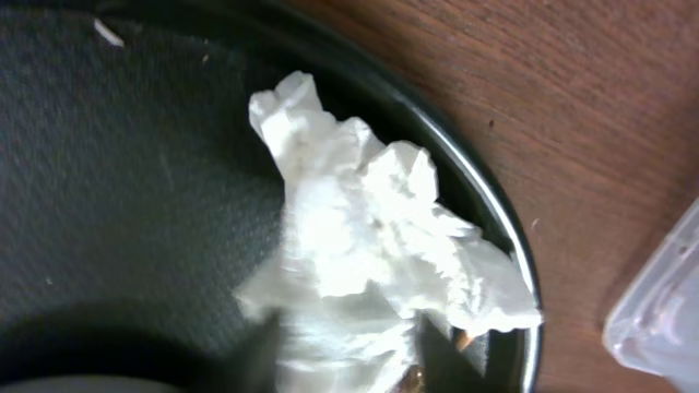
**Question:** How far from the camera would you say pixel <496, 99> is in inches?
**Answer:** From the lens, pixel <496, 99> is about 5.3 inches away.

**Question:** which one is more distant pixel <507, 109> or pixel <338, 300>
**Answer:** Of the two, pixel <507, 109> and pixel <338, 300>, the farther is pixel <507, 109>.

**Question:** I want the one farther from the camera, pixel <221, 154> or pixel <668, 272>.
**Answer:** When pixel <221, 154> and pixel <668, 272> are compared by camera distance, the farther is pixel <668, 272>.

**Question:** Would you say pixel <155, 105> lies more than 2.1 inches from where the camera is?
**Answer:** yes

